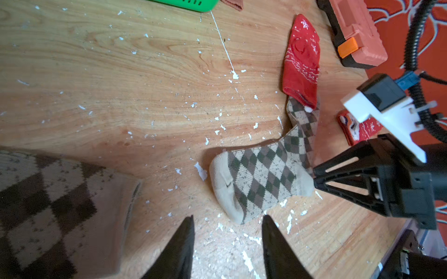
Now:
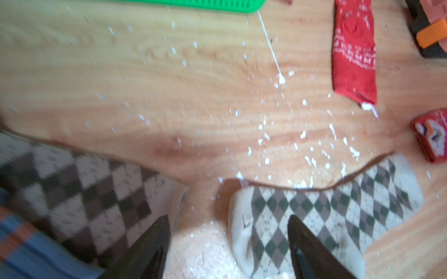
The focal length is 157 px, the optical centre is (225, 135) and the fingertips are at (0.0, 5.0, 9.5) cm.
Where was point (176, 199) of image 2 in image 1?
[127, 194]
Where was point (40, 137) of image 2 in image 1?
out of view
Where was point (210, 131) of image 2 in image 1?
[165, 122]
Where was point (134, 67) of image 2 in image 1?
[70, 52]
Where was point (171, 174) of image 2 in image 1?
[120, 168]
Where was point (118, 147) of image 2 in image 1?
[50, 141]
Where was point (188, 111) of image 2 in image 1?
[140, 102]
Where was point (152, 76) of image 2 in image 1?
[94, 63]
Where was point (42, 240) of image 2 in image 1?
out of view
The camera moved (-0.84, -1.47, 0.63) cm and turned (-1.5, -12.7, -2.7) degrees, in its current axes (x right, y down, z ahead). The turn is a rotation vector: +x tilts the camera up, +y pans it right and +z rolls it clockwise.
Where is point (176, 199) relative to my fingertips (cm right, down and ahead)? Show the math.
Same point in image 1: (127, 194)
Lens distortion: small
Without the rotation = (127, 194) rotated by (1.5, 12.7, 2.7) degrees = (169, 180)
Parallax in y = 180 - 199 = -19 px
Pixels from centre = 180 - 135 = 45 px
Depth = (focal length * move down - pixels from centre * move ahead) / parallax = (157 * (-1.47) - 45 * 0.63) / (-19) = (-230.79 - 28.35) / (-19) = -259.14 / (-19) = 13.6 cm
Right of the camera ~ -4.3 cm
Down from the camera ~ 5.2 cm
From the fingertips = (right, down, depth) - fingertips = (-4.3, 5.2, 13.6) - (0.0, 5.0, 9.5) = (-4.3, 0.2, 4.1) cm
Between the fingers? no
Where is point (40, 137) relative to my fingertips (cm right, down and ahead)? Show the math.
Same point in image 1: out of view, so can't triangulate
Depth by eye ~ 12.8 cm
Right of the camera = (x - centre x) * depth / focal length = (40 - 225) * 12.8 / 157 = -15.1 cm
Down from the camera = (y - centre y) * depth / focal length = (137 - 135) * 12.8 / 157 = 0.2 cm
From the fingertips = (right, down, depth) - fingertips = (-15.1, 0.2, 12.8) - (0.0, 5.0, 9.5) = (-15.1, -4.8, 3.3) cm
Between the fingers? no
